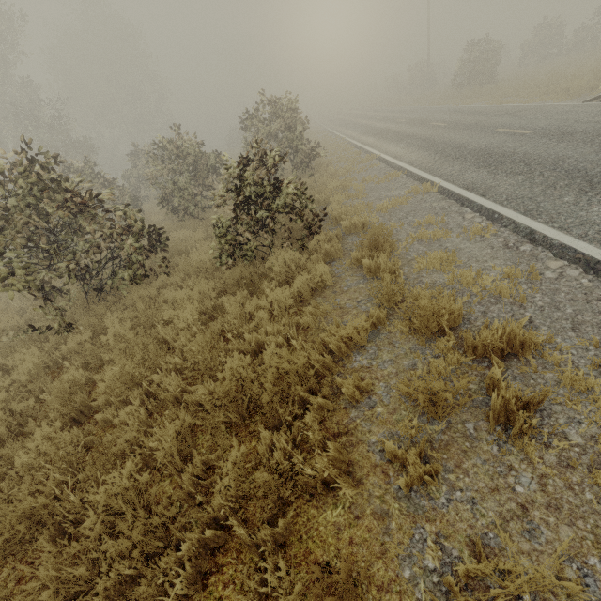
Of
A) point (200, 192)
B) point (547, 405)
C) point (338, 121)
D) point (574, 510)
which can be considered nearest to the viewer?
point (574, 510)

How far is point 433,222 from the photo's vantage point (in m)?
6.47

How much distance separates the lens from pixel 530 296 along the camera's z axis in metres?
3.98

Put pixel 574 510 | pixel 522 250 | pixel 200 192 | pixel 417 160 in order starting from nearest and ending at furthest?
1. pixel 574 510
2. pixel 522 250
3. pixel 417 160
4. pixel 200 192

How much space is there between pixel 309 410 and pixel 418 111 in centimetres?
2531

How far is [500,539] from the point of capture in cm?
204

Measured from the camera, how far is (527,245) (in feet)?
16.1

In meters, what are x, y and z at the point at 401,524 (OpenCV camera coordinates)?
(0.80, 1.77, 2.38)

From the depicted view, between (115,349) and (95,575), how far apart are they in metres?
3.46

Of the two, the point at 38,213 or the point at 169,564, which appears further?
the point at 38,213

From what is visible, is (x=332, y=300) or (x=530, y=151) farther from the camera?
(x=530, y=151)

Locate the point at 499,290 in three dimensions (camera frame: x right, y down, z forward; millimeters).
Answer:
(2737, -136, 4141)

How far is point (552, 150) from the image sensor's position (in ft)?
24.7

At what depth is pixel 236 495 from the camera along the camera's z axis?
286cm

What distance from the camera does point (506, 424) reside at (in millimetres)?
2732

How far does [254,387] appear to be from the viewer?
11.4ft

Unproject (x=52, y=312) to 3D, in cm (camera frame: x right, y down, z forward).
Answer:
(-460, 22, 557)

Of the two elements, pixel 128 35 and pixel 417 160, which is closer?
pixel 417 160

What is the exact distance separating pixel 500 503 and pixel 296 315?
3715 mm

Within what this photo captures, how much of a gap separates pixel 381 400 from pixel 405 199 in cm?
642

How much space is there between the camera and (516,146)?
866 centimetres
